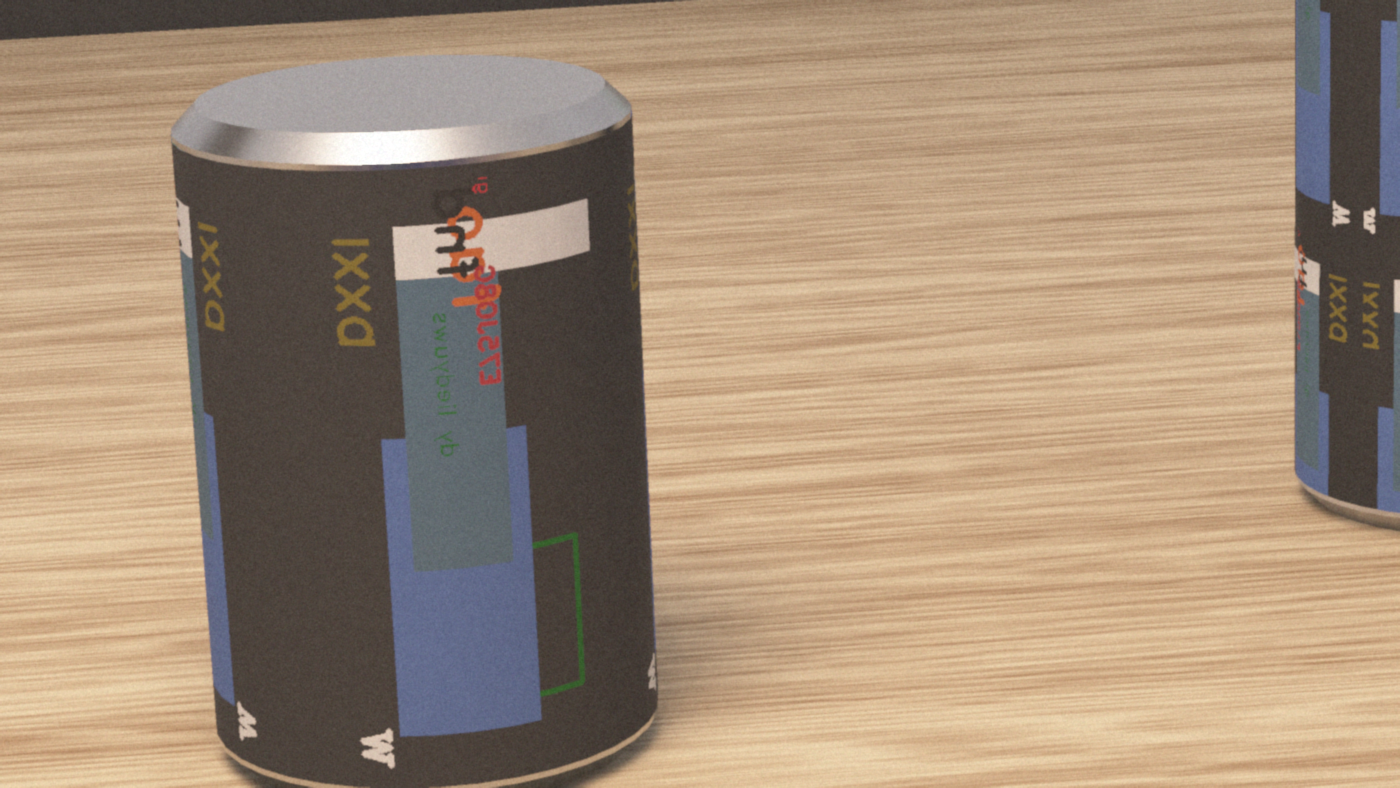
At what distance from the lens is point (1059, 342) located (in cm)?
87.8

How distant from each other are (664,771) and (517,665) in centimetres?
3.5

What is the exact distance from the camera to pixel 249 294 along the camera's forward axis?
23.31 inches

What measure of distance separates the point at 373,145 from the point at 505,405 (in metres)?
0.046

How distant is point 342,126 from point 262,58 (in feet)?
2.308

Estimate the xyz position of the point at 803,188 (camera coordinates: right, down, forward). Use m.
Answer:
(0.028, -0.056, 1.050)

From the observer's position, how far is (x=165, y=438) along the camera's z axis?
0.829 meters

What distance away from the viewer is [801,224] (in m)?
1.007

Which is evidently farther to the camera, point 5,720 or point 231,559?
point 5,720

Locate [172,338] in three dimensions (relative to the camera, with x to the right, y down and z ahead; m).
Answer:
(-0.126, -0.013, 0.914)

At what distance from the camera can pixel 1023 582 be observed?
0.710m

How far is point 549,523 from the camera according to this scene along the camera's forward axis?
0.601 metres

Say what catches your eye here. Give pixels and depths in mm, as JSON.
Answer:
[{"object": "can", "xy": [419, 420], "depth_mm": 590}]

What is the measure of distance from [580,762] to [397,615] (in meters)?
0.041

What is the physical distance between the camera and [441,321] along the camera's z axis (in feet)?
1.923

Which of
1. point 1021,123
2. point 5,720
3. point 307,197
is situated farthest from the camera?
point 1021,123

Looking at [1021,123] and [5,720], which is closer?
[5,720]

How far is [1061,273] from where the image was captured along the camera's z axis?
3.092 feet
